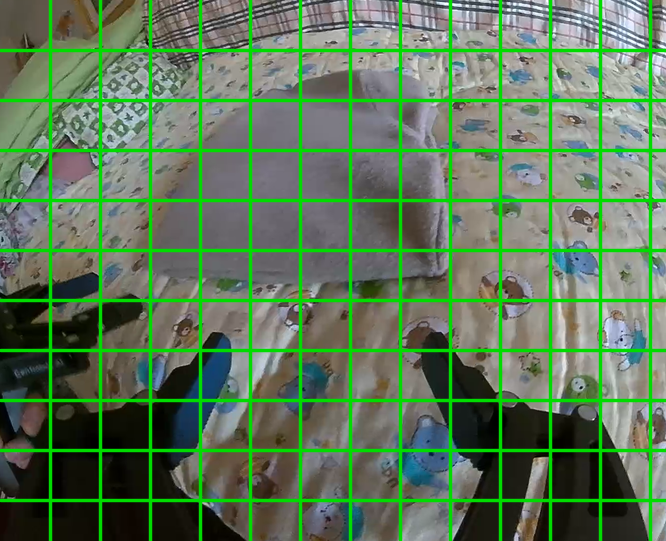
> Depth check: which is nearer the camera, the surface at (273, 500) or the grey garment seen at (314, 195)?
The surface at (273, 500).
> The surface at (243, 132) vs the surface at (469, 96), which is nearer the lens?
The surface at (243, 132).
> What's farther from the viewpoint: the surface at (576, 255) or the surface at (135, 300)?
The surface at (135, 300).
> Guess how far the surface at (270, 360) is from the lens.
7.5 inches.
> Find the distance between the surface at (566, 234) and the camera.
6.3 inches.
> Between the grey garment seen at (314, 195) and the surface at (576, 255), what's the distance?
7.0 inches.
